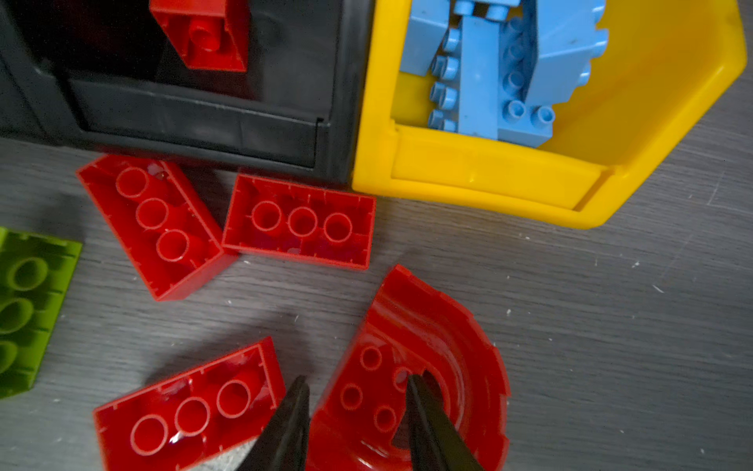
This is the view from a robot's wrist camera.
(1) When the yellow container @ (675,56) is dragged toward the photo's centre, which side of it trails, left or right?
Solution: Right.
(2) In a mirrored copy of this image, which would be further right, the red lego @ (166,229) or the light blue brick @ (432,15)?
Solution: The red lego.
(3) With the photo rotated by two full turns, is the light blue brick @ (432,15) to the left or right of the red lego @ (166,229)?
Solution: Right.
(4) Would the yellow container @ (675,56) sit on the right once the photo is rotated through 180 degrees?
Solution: No.
